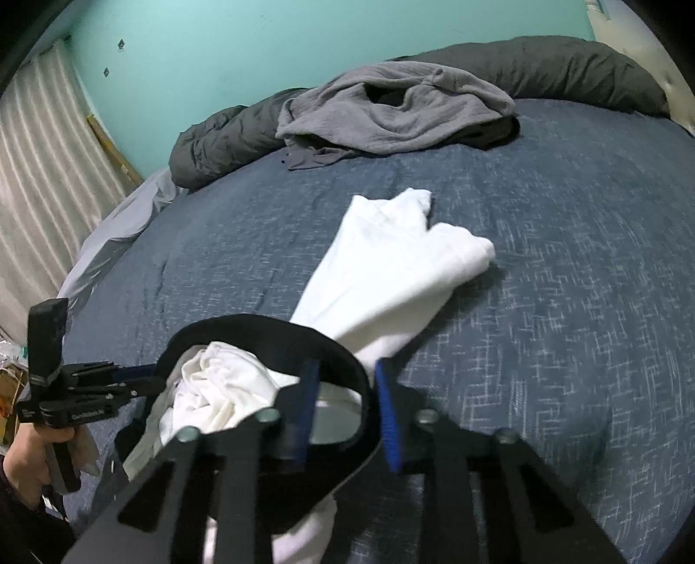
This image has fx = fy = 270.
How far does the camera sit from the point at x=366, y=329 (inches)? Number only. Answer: 6.3
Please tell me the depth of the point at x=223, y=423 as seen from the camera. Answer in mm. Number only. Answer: 166
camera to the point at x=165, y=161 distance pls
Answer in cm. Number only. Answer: 128.7
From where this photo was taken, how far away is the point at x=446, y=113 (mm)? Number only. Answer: 366
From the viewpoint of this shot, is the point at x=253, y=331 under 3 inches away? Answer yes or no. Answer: No.
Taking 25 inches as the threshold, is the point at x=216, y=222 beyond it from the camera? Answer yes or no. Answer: No.
